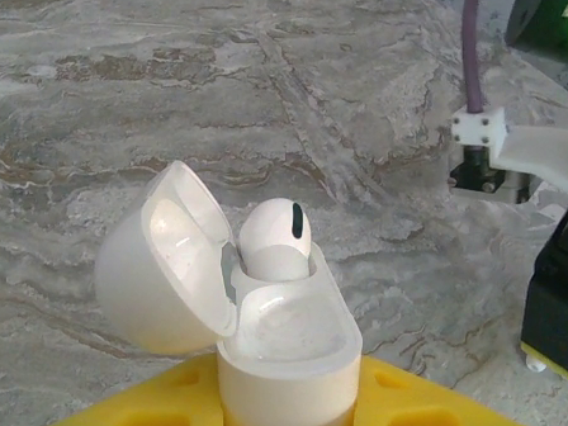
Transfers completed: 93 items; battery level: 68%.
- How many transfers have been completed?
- A total of 93 items have been transferred.
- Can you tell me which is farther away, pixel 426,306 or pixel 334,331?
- Pixel 426,306
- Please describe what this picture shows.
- A yellow gripper is beneath an open white case holding a single white earbud, above a grey marbled surface, with part of some white and black equipment visible at the right.
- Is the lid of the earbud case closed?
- No, the lid is open.
